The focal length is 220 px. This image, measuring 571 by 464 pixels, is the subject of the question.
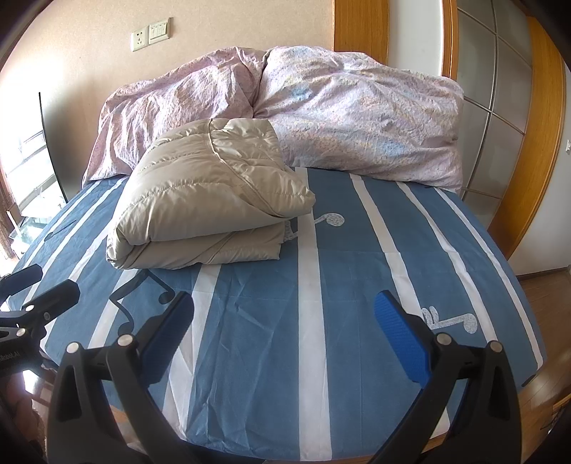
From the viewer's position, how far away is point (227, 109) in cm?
45.2

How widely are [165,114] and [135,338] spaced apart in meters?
0.580

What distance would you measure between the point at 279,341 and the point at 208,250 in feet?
0.463

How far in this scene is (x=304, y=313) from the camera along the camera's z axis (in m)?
0.231

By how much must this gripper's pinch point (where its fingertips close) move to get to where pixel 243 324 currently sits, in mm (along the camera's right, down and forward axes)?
(-45, 62, 90)

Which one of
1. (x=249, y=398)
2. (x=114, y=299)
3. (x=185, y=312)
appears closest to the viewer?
(x=185, y=312)

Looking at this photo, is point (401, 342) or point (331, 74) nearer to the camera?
point (401, 342)

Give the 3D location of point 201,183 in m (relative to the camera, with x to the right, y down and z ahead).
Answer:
(-0.093, -0.055, 0.229)

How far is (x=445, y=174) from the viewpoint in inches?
18.26

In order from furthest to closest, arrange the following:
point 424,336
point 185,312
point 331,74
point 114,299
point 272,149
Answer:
point 331,74 > point 272,149 > point 114,299 > point 185,312 > point 424,336

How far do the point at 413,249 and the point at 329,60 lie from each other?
18.18 inches

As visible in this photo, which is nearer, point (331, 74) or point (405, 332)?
point (405, 332)

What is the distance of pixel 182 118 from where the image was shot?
0.448 meters

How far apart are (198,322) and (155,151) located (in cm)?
27.9

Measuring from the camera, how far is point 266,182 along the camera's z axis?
0.260 meters

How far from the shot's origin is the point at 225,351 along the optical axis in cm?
19.3

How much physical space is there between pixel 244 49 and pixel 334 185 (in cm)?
44.1

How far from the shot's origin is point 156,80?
43.4cm

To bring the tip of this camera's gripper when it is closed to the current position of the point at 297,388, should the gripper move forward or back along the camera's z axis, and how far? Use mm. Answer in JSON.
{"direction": "forward", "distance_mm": 37}

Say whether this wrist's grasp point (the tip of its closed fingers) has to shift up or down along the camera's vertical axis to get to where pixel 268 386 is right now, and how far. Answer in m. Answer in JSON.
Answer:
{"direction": "down", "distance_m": 0.107}

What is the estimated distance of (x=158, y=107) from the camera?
0.456 m

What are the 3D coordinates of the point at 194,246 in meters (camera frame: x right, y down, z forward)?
(-0.113, 0.017, 0.256)

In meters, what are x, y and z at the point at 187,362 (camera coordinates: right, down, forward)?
(-0.099, 0.133, 0.179)

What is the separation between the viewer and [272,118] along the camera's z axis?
492mm

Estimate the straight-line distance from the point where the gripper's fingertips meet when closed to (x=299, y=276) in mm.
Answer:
146

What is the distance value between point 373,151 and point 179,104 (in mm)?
495

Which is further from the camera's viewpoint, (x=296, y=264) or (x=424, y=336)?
(x=296, y=264)
